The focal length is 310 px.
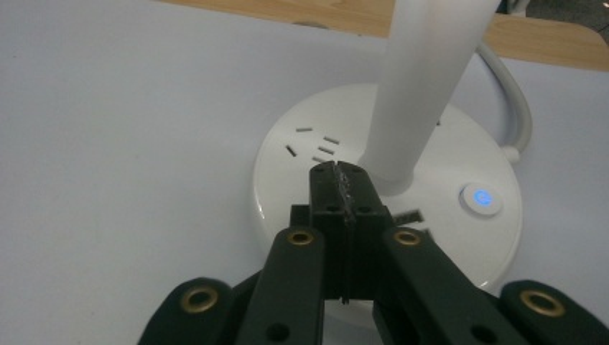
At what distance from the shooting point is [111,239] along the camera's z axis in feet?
0.504

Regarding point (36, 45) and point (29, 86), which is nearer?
point (29, 86)

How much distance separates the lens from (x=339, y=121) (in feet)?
0.510

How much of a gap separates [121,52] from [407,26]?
231 millimetres

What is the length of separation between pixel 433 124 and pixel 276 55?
6.21 inches

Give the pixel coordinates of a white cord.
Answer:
(522, 108)

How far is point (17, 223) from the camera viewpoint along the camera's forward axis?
15.8 cm

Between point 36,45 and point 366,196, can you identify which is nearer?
point 366,196

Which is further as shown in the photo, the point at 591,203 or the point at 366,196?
the point at 591,203

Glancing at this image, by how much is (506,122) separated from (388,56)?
0.497ft

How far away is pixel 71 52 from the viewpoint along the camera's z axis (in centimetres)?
23.3

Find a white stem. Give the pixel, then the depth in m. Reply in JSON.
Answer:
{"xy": [422, 79], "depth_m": 0.088}

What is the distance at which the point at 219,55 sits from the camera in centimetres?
23.2

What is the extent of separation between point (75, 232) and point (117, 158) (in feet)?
0.150

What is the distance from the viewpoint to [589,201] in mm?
169

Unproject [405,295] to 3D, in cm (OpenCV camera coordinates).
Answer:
(1.9, 2.3, 5.9)

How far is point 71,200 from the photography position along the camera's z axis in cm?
16.5

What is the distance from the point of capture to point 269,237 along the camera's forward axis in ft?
0.401

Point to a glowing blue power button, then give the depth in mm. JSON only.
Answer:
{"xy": [480, 199], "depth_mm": 131}

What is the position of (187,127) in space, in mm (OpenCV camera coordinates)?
(-72, -28, 193)

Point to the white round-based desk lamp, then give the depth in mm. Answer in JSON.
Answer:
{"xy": [309, 154], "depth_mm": 144}
